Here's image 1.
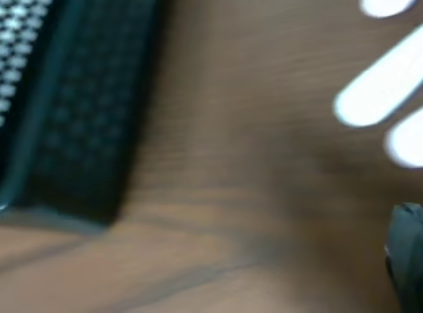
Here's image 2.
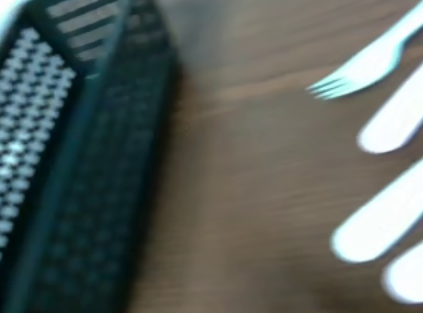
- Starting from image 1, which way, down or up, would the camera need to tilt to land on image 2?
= up
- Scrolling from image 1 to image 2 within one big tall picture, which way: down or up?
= up
